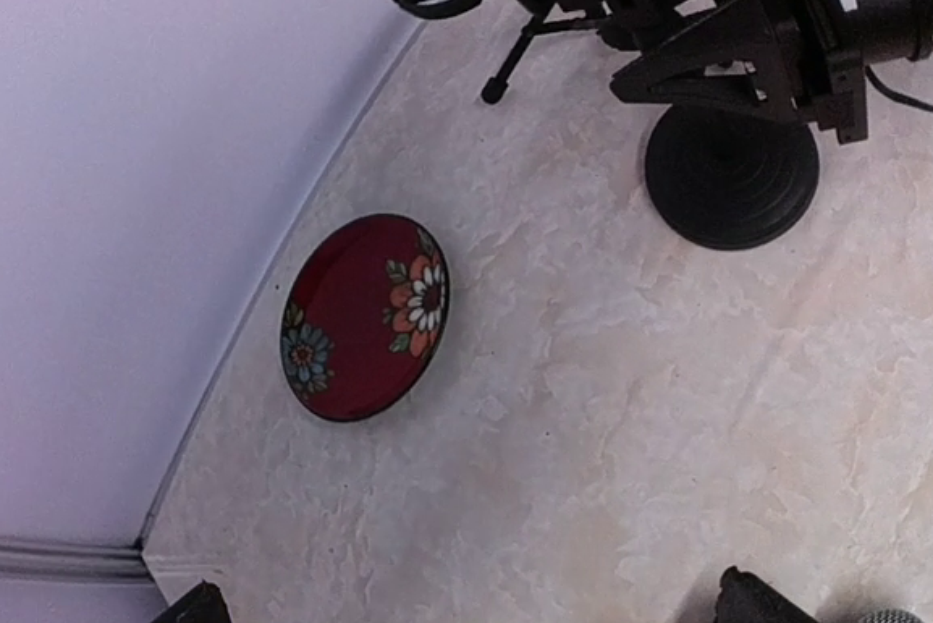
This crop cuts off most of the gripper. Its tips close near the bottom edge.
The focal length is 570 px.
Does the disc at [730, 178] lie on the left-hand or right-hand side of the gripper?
right

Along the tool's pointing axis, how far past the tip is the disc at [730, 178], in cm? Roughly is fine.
approximately 25 cm

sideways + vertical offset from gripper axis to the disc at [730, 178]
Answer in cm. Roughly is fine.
15 cm to the right, 4 cm up

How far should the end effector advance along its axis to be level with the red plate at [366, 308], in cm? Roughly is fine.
approximately 33 cm

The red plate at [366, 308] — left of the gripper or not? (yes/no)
yes

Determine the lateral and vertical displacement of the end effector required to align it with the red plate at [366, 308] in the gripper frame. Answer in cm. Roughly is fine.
8 cm to the left, 8 cm down

